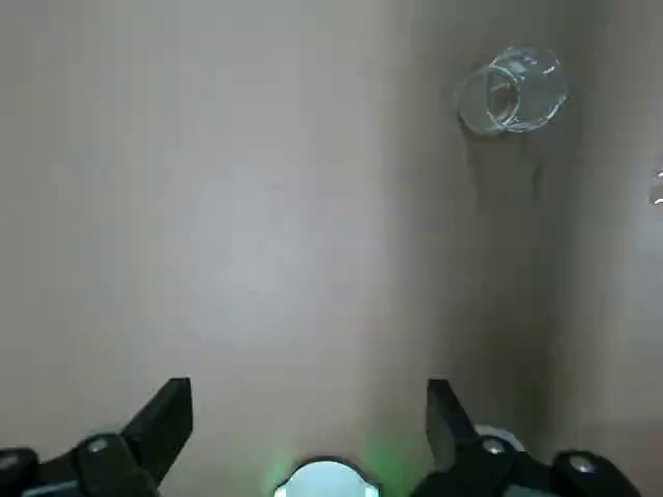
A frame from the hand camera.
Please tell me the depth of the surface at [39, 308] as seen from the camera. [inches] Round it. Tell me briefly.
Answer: The surface at [39, 308] sits 25 in from the camera.
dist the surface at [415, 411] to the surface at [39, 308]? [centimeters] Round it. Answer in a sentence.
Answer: The actual distance between the surface at [415, 411] and the surface at [39, 308] is close to 65 cm.
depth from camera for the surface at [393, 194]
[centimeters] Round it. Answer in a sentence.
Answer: Measured from the camera, the surface at [393, 194] is 60 cm away.
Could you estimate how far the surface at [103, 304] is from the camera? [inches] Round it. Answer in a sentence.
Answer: From the lens, the surface at [103, 304] is about 25 in away.
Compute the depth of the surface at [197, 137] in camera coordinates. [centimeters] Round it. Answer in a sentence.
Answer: Looking through the camera, the surface at [197, 137] is about 58 cm away.
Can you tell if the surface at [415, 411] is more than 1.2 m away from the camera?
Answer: No
